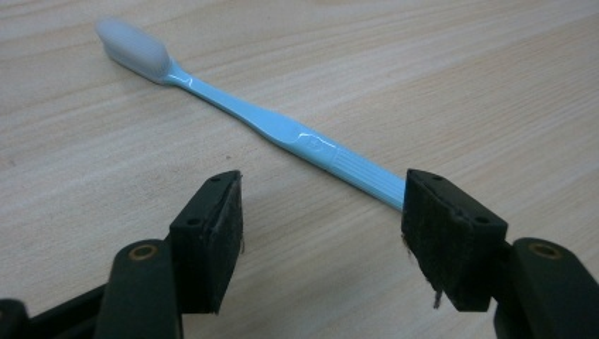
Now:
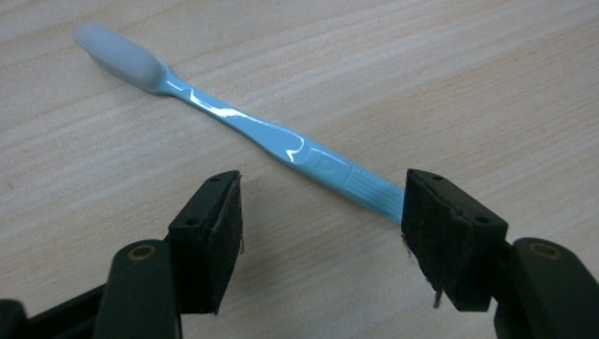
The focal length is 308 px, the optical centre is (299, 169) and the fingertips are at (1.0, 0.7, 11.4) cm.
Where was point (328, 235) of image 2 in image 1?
[319, 211]
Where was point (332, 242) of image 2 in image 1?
[323, 218]
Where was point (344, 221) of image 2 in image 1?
[333, 198]
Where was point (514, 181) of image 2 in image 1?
[477, 166]
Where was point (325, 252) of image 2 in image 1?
[317, 228]
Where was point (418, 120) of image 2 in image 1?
[392, 113]
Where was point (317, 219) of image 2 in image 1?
[308, 197]
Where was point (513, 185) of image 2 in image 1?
[477, 170]
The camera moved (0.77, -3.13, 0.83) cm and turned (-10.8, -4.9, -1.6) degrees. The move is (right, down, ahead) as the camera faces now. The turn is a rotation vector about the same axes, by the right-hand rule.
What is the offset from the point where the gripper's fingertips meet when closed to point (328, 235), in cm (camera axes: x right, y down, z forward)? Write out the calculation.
Same point in image 1: (319, 211)
Lens distortion: small
With the camera's turn undone = (319, 211) rotated by (10.8, 4.9, 1.6) degrees = (345, 154)
Shift in y = 154 - 235 = -81 px
Pixels from centre = 154 - 169 = -15 px
Depth = (focal length × move down - pixels from centre × move ahead) / shift = (308 × (-3.13) - (-15) × 0.83) / (-81) = (-964.04 - (-12.45)) / (-81) = -951.59 / (-81) = 11.7 cm
Right of the camera = (x - centre x) × depth / focal length = (328 - 299) × 11.7 / 308 = 1.1 cm
Down from the camera = (y - centre y) × depth / focal length = (235 - 169) × 11.7 / 308 = 2.5 cm
From the fingertips = (right, down, depth) - fingertips = (1.1, 2.5, 11.7) - (1.0, 0.7, 11.4) = (0.1, 1.8, 0.3) cm
Between the fingers? no
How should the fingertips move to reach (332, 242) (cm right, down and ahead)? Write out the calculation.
Same point in image 1: (323, 218)
Lens distortion: small
With the camera's turn undone = (323, 218) rotated by (10.8, 4.9, 1.6) degrees = (349, 161)
Shift in y = 161 - 242 = -81 px
Pixels from centre = 161 - 169 = -8 px
Depth = (focal length × move down - pixels from centre × move ahead) / shift = (308 × (-3.13) - (-8) × 0.83) / (-81) = (-964.04 - (-6.64)) / (-81) = -957.4 / (-81) = 11.8 cm
Right of the camera = (x - centre x) × depth / focal length = (332 - 299) × 11.8 / 308 = 1.3 cm
Down from the camera = (y - centre y) × depth / focal length = (242 - 169) × 11.8 / 308 = 2.8 cm
From the fingertips = (right, down, depth) - fingertips = (1.3, 2.8, 11.8) - (1.0, 0.7, 11.4) = (0.3, 2.1, 0.4) cm
Between the fingers? no
